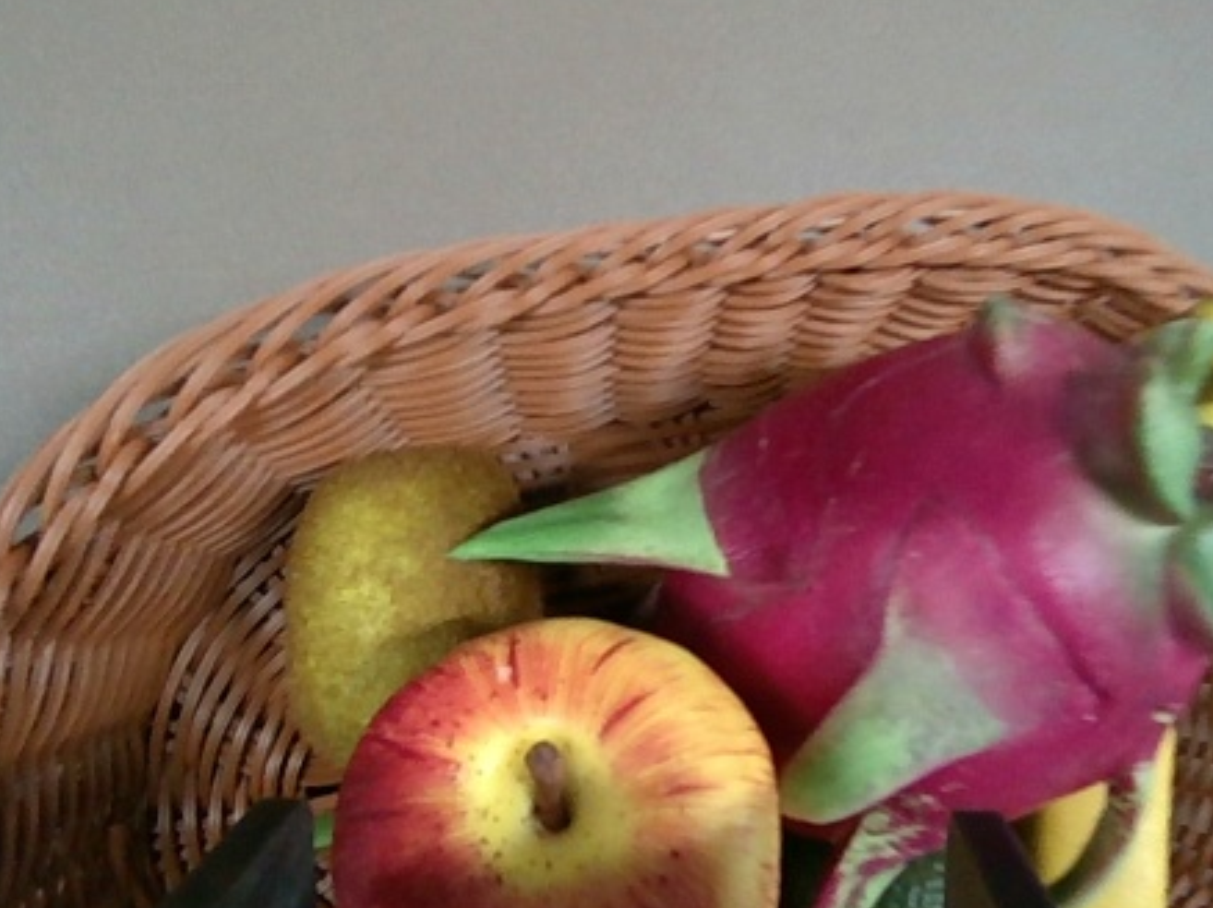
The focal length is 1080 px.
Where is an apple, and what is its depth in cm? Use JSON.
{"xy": [558, 834], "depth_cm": 15.7}
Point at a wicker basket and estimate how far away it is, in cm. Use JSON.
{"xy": [76, 718], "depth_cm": 20.8}
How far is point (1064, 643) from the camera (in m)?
0.18
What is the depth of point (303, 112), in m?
0.25
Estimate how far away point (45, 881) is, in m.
0.20
